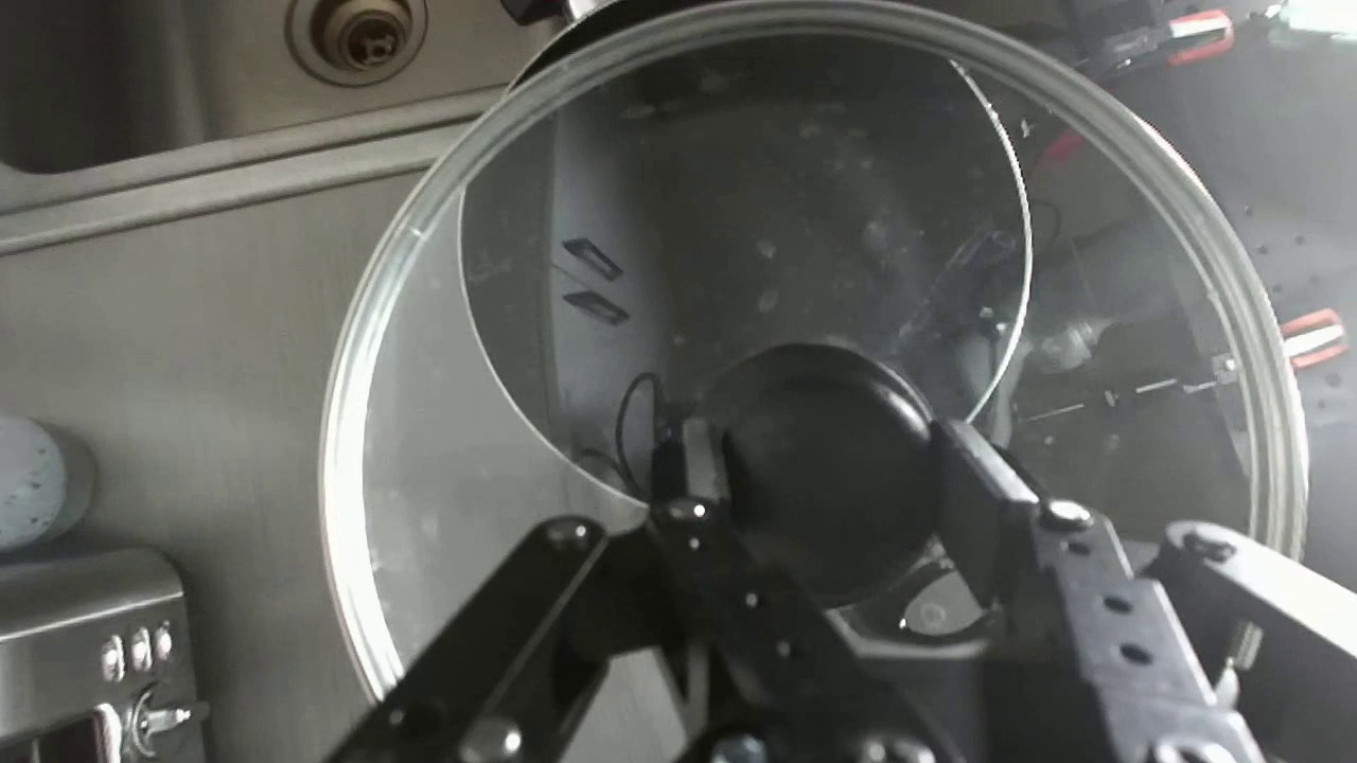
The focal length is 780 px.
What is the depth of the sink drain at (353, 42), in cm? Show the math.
Actual span ≈ 11.0 cm
Endpoints: (289, 42), (421, 42)
Span in the image = 421 − 289 = 132 px
Distance = focal length × actual span / span in the image = 780 × 11.0 / 132 = 65.0 cm
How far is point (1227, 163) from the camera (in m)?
0.498
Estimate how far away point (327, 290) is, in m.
0.444
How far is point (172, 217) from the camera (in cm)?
44.4
